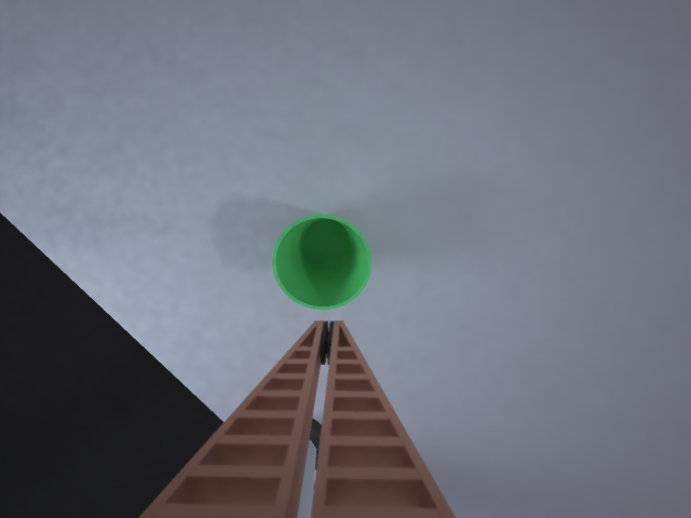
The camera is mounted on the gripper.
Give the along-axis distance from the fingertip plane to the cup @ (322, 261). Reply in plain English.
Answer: About 191 mm, forward only.
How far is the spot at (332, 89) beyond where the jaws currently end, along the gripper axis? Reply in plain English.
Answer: Still 198 mm.
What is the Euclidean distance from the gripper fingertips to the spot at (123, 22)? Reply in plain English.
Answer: Close to 344 mm.
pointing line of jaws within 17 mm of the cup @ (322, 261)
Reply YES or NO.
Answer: NO
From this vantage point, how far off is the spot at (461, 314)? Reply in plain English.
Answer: I'd estimate 348 mm.
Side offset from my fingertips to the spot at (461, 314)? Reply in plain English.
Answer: 148 mm to the right, more or less.
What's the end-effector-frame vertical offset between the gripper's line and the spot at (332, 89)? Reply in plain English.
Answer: Looks like 152 mm up.
